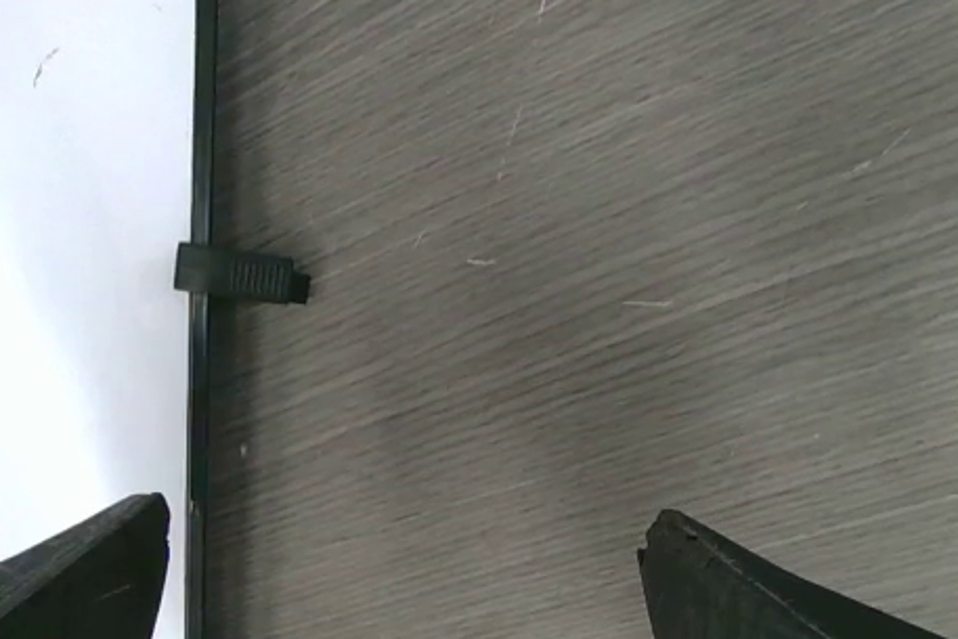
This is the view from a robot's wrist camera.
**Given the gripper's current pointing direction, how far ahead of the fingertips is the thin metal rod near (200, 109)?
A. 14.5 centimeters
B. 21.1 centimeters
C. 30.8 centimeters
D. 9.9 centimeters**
A. 14.5 centimeters

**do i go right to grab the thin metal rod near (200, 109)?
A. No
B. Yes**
A. No

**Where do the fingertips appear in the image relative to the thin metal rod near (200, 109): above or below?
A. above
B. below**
B. below

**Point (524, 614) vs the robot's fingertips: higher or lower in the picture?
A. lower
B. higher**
A. lower

